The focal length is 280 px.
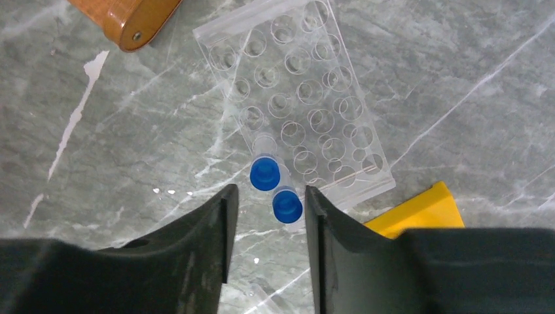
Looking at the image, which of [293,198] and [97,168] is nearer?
[293,198]

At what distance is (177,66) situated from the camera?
0.19 m

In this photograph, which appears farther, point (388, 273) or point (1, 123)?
point (1, 123)

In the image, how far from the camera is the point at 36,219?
0.20m

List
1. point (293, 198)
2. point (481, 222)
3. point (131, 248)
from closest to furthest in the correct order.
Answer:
point (131, 248)
point (293, 198)
point (481, 222)

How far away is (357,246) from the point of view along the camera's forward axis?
0.07 meters

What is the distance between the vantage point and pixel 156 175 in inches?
8.03

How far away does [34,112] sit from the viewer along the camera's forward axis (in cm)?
18.9

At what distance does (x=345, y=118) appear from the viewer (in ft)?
0.67

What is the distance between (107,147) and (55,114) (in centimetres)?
3.9

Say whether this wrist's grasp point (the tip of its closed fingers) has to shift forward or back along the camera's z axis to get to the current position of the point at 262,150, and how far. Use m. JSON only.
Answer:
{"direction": "forward", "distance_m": 0.055}

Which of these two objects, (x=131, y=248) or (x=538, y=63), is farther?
(x=538, y=63)

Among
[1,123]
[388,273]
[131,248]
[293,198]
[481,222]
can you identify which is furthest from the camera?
[481,222]

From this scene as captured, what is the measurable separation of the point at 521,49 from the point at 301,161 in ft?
0.58

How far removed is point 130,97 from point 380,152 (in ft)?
0.59

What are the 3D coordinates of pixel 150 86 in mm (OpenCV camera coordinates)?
(-89, -46, 190)

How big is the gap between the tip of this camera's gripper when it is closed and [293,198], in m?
0.03

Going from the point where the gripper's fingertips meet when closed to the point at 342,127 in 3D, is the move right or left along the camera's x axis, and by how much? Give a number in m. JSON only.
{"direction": "right", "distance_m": 0.049}

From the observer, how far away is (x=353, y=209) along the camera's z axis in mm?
220

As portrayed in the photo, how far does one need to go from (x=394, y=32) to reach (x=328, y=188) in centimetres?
11.8

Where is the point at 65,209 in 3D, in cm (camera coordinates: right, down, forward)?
(-15.8, 3.9, 20.5)

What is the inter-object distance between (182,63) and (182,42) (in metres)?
0.01

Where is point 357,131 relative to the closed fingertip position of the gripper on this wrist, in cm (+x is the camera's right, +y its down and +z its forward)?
(6.0, -3.6, 5.7)

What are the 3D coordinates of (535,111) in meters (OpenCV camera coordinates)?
(0.191, -0.033, 0.212)

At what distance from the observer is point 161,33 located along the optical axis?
7.21 inches

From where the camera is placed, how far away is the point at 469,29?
19.5cm

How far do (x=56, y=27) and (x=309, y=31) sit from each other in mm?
162
